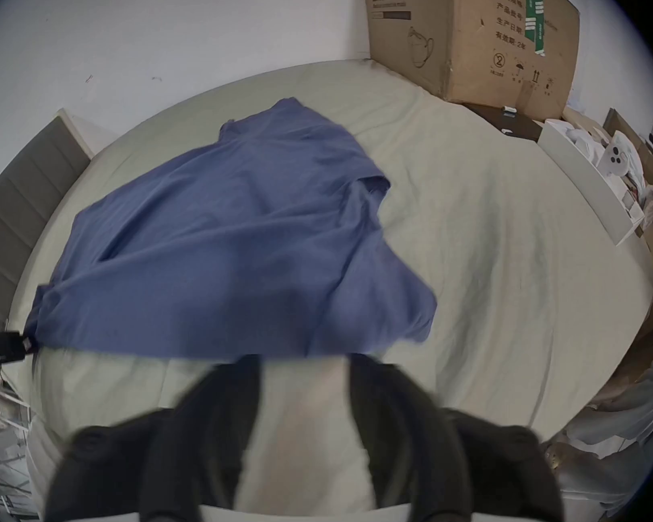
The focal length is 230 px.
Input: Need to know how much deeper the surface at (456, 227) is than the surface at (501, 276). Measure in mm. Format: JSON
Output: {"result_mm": 34}
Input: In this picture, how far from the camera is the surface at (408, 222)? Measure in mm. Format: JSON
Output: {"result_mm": 221}
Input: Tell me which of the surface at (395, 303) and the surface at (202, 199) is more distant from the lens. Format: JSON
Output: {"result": "surface at (202, 199)"}
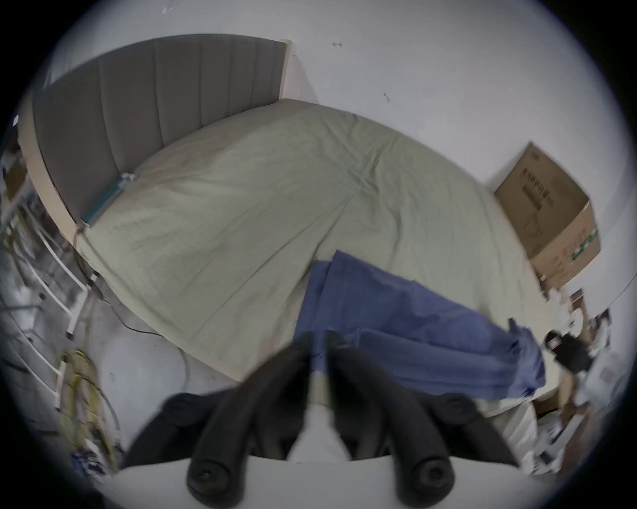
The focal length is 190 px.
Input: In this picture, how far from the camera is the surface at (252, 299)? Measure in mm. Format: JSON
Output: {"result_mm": 204}
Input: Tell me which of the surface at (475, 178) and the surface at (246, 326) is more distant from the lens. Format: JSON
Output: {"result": "surface at (475, 178)"}
